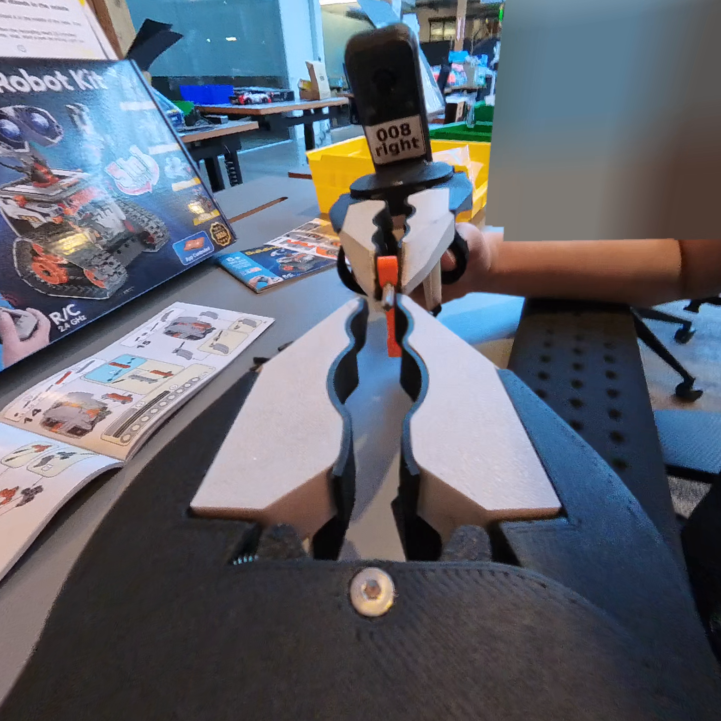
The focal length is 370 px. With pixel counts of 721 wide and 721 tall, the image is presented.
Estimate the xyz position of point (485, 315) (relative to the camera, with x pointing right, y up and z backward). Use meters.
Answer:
(0.132, 0.051, -0.379)

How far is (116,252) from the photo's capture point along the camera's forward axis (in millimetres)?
383

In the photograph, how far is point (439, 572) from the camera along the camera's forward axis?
54 mm

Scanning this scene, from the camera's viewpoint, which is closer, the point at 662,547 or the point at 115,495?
the point at 662,547

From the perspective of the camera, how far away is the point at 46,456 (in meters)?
0.252

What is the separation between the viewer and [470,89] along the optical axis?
14.847ft

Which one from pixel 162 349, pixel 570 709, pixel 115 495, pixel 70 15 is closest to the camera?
pixel 570 709

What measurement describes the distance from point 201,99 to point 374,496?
3024 mm

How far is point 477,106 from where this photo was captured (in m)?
1.470

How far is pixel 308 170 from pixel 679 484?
3.333 feet

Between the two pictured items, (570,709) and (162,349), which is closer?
(570,709)

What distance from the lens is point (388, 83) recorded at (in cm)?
22.2

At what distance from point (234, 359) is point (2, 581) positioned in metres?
0.187

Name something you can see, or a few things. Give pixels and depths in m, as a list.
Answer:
- black perforated armrest [578,369]: 0.277 m
- robot kit box [60,201]: 0.346 m

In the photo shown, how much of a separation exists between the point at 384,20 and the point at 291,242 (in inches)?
46.79

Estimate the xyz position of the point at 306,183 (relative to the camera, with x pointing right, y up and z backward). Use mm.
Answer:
(-124, 428, -857)

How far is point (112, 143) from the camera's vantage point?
15.19 inches

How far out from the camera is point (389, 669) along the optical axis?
4.6 centimetres
